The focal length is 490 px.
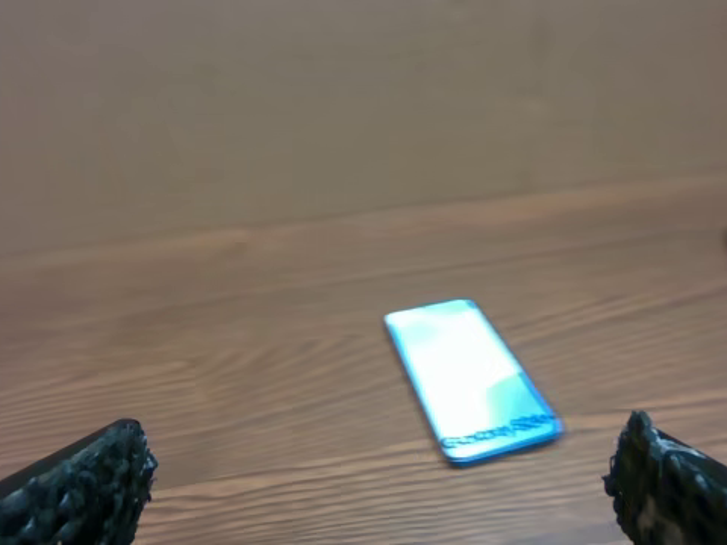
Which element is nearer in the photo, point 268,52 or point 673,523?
point 673,523

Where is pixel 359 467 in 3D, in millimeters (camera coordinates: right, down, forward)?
(-2, 116, 293)

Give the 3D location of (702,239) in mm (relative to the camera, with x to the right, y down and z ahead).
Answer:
(353, -34, 491)

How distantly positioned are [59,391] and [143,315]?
0.328 feet

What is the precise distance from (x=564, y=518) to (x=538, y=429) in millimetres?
55

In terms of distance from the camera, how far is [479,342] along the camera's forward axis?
0.37 metres

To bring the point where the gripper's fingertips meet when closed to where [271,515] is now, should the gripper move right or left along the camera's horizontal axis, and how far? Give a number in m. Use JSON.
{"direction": "left", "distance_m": 0.054}

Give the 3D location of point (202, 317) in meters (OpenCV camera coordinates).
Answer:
(-0.144, 0.040, 0.451)

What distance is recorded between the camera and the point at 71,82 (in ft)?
1.73

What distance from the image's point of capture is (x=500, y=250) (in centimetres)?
51.0

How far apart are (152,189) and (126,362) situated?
257 millimetres

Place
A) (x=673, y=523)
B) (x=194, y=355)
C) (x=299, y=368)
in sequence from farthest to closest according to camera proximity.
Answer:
(x=194, y=355) → (x=299, y=368) → (x=673, y=523)

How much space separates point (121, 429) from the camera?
8.9cm

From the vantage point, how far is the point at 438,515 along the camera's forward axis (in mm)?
261

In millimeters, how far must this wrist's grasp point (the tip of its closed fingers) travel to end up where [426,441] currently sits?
224

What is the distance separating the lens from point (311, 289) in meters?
0.47

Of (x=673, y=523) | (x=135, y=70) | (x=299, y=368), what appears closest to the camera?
(x=673, y=523)

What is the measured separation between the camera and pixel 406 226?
57.9cm

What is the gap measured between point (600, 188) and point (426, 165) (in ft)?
0.77

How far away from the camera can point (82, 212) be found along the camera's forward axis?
23.31 inches

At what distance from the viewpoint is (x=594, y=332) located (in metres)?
0.38

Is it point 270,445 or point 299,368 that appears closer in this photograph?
point 270,445

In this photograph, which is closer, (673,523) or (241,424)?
(673,523)

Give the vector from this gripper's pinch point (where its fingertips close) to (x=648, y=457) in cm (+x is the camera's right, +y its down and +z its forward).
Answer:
(4.6, -0.1, -1.2)

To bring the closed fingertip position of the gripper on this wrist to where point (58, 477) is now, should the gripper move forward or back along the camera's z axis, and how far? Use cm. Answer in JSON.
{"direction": "back", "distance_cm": 2.2}

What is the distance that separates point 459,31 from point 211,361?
436mm

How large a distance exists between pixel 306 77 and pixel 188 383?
0.35m
